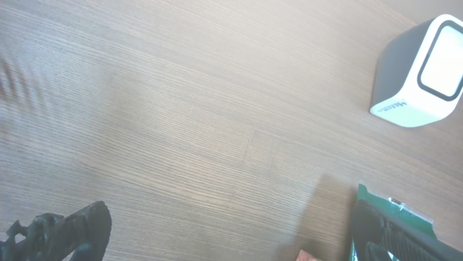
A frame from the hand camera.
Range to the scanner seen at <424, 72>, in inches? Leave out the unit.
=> 11.1
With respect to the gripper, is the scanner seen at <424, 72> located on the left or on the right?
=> right
